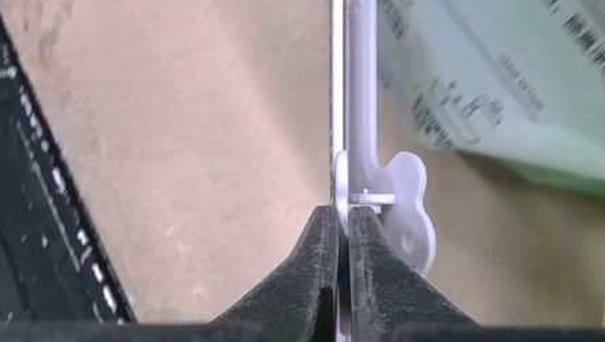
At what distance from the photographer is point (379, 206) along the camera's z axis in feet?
0.500

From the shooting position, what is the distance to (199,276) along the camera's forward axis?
0.305 meters

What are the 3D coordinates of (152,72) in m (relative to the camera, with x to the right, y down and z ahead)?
(-0.082, -0.055, 0.337)

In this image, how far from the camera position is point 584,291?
0.869 ft

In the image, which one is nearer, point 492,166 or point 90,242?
point 492,166

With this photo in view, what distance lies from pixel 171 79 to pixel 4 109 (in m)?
0.097

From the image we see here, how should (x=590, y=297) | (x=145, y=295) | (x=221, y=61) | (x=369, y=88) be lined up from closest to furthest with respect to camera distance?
(x=369, y=88), (x=590, y=297), (x=145, y=295), (x=221, y=61)

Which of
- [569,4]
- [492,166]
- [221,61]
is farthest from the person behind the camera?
[221,61]

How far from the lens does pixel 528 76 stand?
165 mm

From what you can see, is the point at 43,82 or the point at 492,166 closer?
the point at 492,166

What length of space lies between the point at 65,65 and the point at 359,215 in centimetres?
27.0

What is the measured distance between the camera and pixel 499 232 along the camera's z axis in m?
0.279

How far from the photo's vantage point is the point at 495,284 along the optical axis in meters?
0.274

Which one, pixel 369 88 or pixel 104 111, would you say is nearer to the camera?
pixel 369 88

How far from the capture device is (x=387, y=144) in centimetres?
29.6

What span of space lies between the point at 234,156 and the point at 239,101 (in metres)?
0.030

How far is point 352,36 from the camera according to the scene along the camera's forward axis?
0.559 ft

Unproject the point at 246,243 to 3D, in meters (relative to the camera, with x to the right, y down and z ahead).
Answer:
(-0.027, 0.036, 0.304)

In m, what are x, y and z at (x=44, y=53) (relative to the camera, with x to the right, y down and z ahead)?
(-0.147, -0.068, 0.354)

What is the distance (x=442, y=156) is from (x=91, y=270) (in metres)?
0.186

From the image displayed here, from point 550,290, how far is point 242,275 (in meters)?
0.147

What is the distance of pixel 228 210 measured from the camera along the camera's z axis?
30.9 centimetres

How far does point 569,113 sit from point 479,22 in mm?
37
